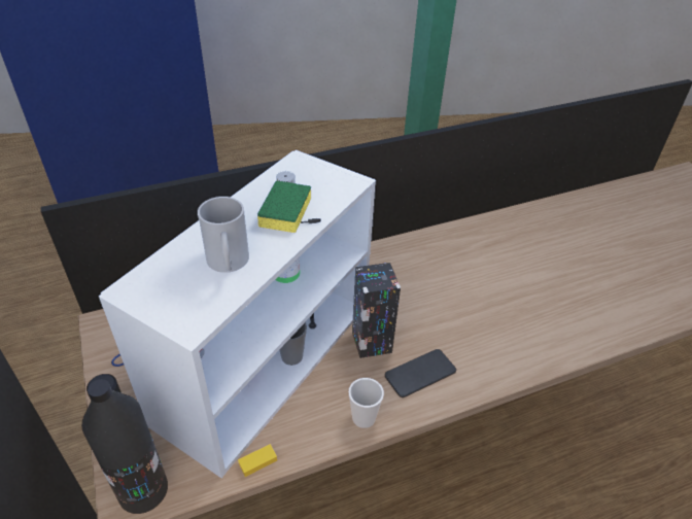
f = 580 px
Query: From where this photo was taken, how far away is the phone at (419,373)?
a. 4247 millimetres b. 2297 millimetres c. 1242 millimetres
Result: c
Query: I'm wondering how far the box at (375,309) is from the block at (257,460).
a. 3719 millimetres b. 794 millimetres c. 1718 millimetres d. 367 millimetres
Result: d
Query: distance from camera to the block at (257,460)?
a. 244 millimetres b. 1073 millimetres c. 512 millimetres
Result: b
